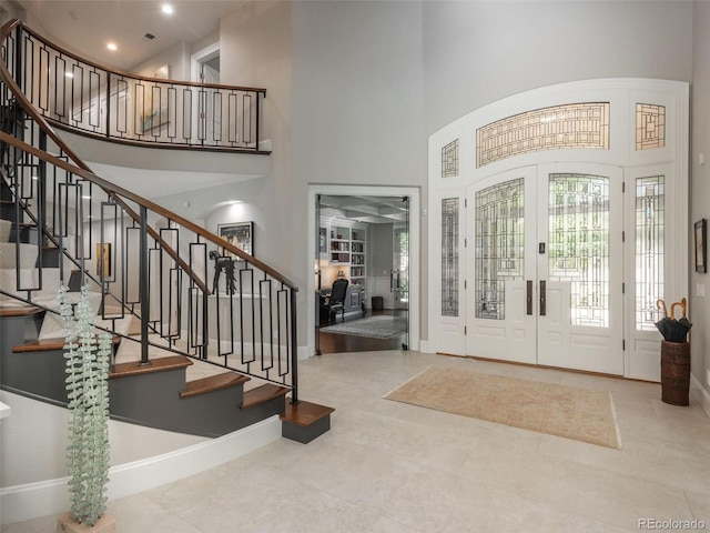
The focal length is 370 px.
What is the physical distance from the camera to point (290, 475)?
2.39m

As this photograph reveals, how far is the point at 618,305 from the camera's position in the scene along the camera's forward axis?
447 centimetres

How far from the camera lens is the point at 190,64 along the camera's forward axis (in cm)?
723

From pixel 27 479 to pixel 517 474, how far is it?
9.24 ft

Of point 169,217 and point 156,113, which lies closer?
point 169,217

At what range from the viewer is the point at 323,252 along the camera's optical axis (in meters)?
9.73

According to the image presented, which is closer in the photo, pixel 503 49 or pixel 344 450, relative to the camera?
pixel 344 450

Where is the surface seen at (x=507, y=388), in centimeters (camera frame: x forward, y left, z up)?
(412, -168, -134)

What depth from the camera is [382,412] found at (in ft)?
11.3

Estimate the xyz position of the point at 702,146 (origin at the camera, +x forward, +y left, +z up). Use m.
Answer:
(3.72, -3.45, 1.20)

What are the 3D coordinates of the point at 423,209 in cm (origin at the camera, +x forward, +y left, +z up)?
(574, -105, 88)

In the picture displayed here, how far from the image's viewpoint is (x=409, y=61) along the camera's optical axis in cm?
570

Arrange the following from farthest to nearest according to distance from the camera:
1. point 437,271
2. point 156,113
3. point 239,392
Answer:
1. point 156,113
2. point 437,271
3. point 239,392

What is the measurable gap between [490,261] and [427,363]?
1693 millimetres

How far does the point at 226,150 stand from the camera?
5375 millimetres

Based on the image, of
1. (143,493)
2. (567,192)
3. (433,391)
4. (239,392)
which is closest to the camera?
(143,493)

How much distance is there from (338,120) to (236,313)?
3304 millimetres

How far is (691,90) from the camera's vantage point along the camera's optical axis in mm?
4086

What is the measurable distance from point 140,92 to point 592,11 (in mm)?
8040

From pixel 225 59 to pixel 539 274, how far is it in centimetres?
600

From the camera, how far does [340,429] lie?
3070 mm

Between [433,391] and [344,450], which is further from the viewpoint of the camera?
[433,391]

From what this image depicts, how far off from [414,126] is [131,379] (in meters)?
5.04
